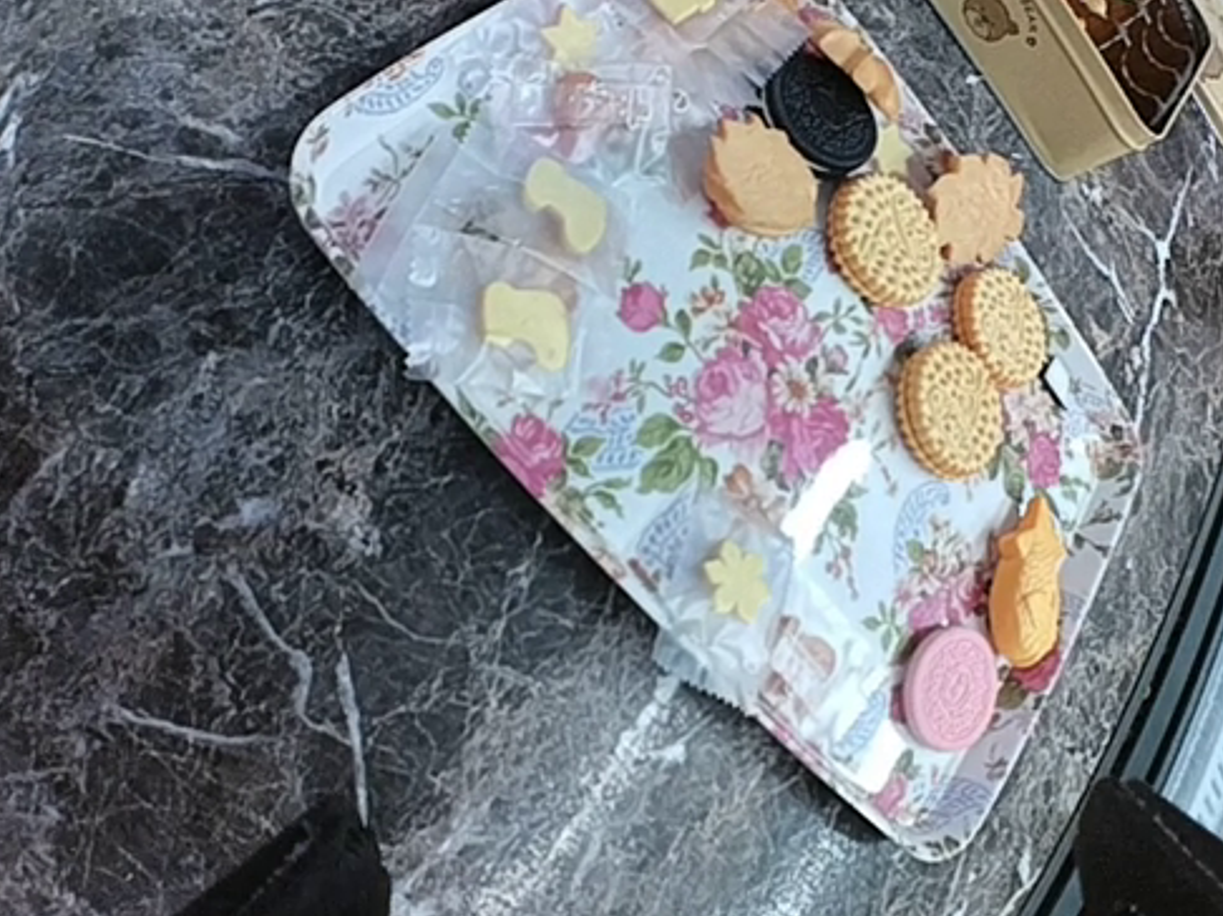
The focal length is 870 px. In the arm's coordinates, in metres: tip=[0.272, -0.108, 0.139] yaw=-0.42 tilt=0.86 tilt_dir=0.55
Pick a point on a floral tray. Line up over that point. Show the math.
Floral tray: at (733, 361)
Going straight down, the gripper lands at: (452, 725)
Offset right in the picture ≈ 0.080 m
Offset up in the picture ≈ 0.104 m
Picture right, in the arm's axes = (cos(yaw), sin(yaw)) = (cos(-0.42), sin(-0.42)) = (0.913, -0.408)
Picture up, in the arm's axes = (-sin(yaw), cos(yaw)) = (0.408, 0.913)
Move = offset right · picture right + offset up · picture up = 0.080 · (0.913, -0.408) + 0.104 · (0.408, 0.913) = (0.115, 0.062) m
Target = tip + move = (0.272, -0.108) + (0.115, 0.062) = (0.387, -0.046) m
Length of the move = √(0.115² + 0.062²) = 0.131 m
Lined up to begin with (within 0.02 m)? 0.131 ≥ 0.02, so no
